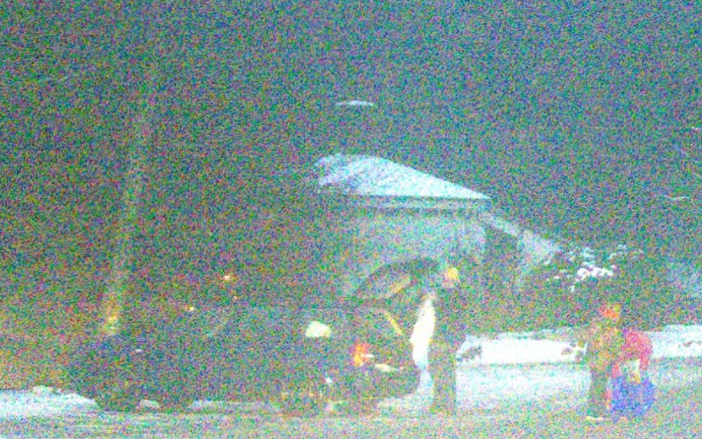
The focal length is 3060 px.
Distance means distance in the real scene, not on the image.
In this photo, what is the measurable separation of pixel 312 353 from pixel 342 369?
1.34 ft

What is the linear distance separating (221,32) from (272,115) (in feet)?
18.2

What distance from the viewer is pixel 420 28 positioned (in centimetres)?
4153

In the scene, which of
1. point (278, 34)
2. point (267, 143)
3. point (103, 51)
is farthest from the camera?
point (278, 34)

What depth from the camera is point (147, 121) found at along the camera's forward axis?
43078 mm

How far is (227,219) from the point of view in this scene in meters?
41.7

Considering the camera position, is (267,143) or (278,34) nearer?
(267,143)

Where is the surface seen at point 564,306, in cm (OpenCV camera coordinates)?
(429, 174, 6142)

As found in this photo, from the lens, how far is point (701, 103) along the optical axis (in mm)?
67502

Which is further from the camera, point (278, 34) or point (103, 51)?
point (278, 34)

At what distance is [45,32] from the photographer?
4474 centimetres

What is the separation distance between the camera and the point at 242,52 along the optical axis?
41960 mm

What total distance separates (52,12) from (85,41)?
2.15 ft

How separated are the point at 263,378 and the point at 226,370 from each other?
1.60 ft

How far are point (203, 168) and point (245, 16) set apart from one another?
2.38 metres

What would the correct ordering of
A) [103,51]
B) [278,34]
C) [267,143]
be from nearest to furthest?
[103,51] < [267,143] < [278,34]

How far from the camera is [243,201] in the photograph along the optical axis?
42.8 metres

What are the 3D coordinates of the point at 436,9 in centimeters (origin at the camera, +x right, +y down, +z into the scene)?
(115, -280, 4116)

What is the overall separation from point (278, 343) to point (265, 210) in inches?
243

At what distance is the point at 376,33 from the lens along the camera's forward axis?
41.6 metres

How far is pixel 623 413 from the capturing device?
35488 millimetres

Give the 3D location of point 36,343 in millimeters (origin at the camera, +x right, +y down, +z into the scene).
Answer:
(-4700, 1856, 46071)
